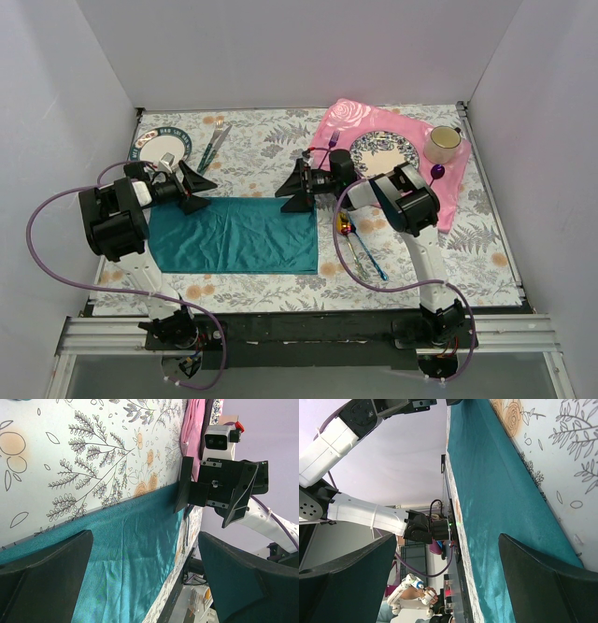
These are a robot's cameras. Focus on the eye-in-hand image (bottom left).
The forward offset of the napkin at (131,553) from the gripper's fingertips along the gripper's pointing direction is 2.8 cm.
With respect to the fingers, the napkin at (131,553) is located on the left.
